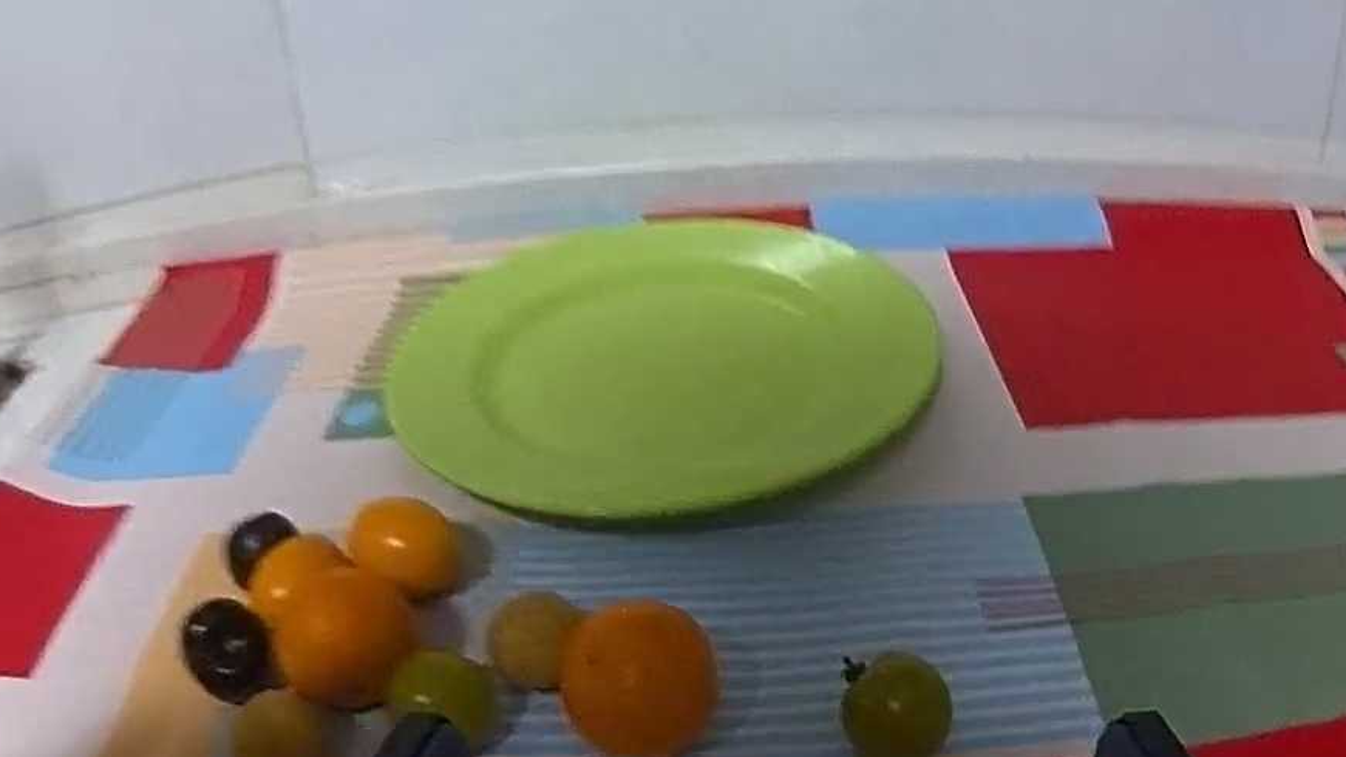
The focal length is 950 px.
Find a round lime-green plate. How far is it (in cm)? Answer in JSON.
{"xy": [662, 371], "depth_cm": 37.9}
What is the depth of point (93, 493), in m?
0.329
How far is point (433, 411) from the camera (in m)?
0.339
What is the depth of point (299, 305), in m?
0.447
